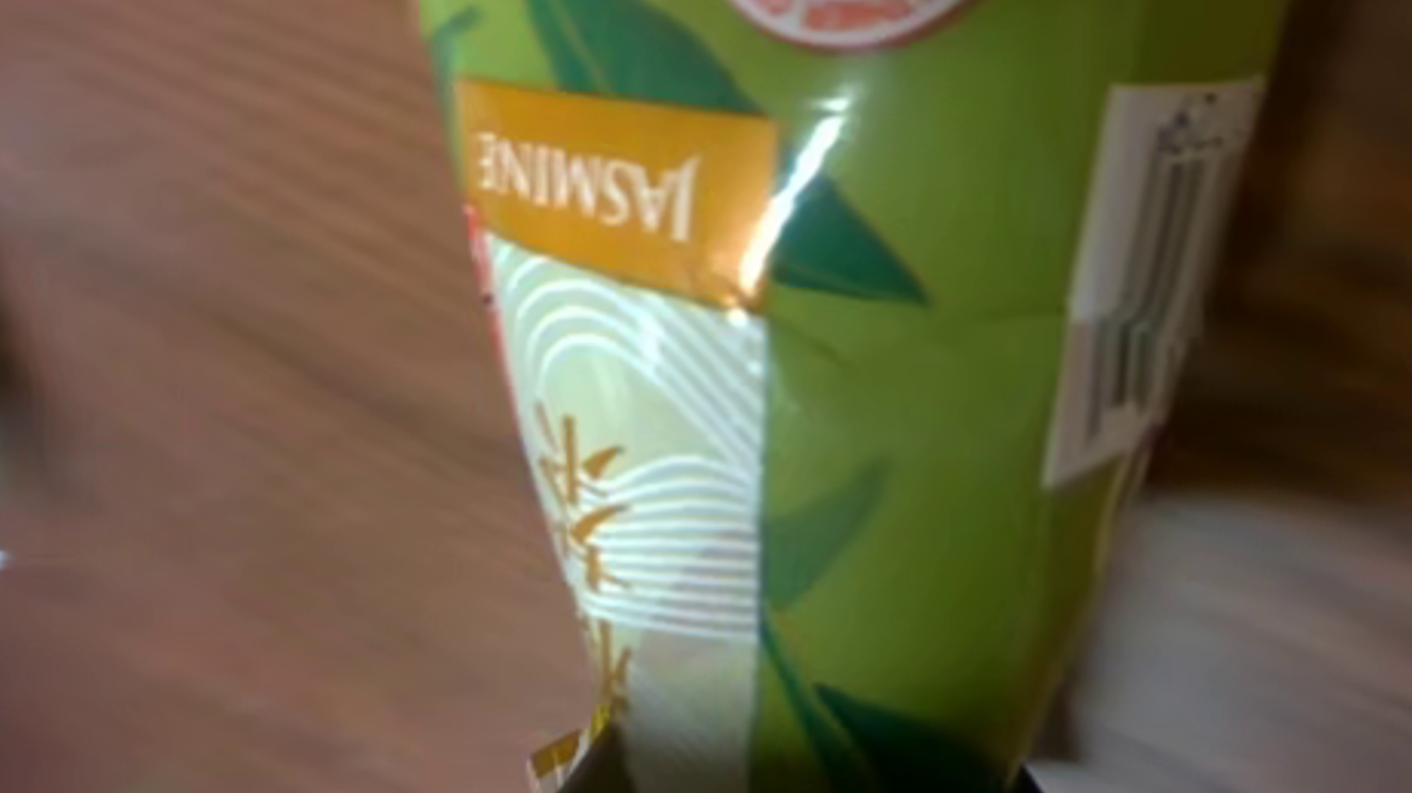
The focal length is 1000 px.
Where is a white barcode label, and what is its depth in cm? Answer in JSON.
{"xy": [1183, 124], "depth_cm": 5.6}
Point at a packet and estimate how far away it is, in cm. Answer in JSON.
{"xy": [849, 38], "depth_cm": 5.2}
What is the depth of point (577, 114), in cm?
5.9
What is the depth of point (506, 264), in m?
0.067
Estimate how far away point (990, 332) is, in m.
0.055
